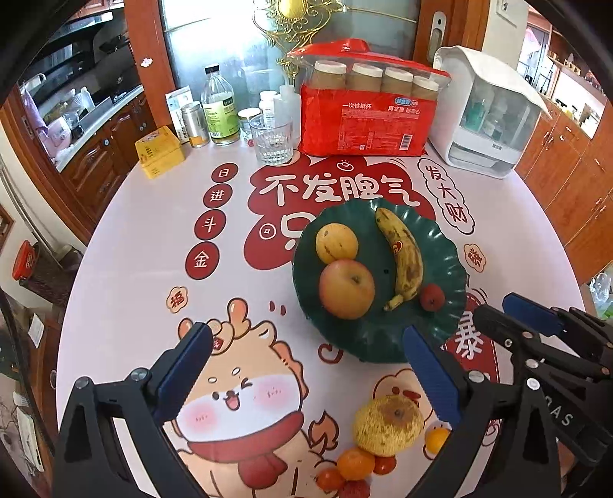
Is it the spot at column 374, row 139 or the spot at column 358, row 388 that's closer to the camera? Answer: Pretty sure it's the spot at column 358, row 388.
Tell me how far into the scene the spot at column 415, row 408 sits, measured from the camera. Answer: Around 176 millimetres.
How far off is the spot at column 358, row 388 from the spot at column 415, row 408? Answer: About 73 millimetres.
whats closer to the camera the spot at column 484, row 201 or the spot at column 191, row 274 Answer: The spot at column 191, row 274, I think.
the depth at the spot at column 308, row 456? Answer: Maybe 190 millimetres.
